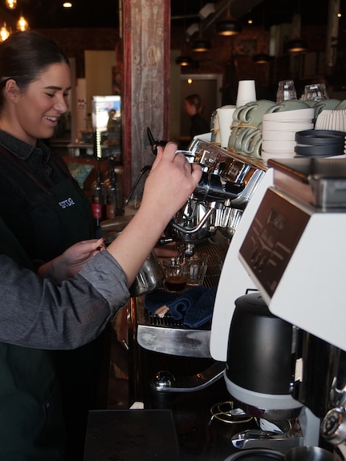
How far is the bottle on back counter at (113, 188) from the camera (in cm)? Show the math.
Edge pixels: (113, 157), (112, 218)
Real span ≈ 35.0 cm
Span in pixels = √((113 − 112)² + (218 − 157)²) = 61 px
Focal length ≈ 540 px
Distance from the camera = focal length × real span / span in pixels = 540 × 35.0 / 61 = 309.8 cm
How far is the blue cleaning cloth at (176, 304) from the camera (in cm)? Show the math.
Edge pixels: (144, 302), (213, 309)
Real span ≈ 16.6 cm
Span in pixels = √((213 − 144)² + (309 − 302)²) = 69 px
Distance from the camera = focal length × real span / span in pixels = 540 × 16.6 / 69 = 129.9 cm
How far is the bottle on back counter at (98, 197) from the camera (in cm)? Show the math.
Edge pixels: (96, 157), (98, 228)
Real span ≈ 38.9 cm
Span in pixels = √((98 − 96)² + (228 − 157)²) = 71 px
Distance from the camera = focal length × real span / span in pixels = 540 × 38.9 / 71 = 295.9 cm
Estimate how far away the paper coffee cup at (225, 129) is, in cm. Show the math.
Edge pixels: (229, 105), (220, 146)
Real span ≈ 13.9 cm
Span in pixels = √((229 − 220)² + (146 − 105)²) = 42 px
Distance from the camera = focal length × real span / span in pixels = 540 × 13.9 / 42 = 178.7 cm
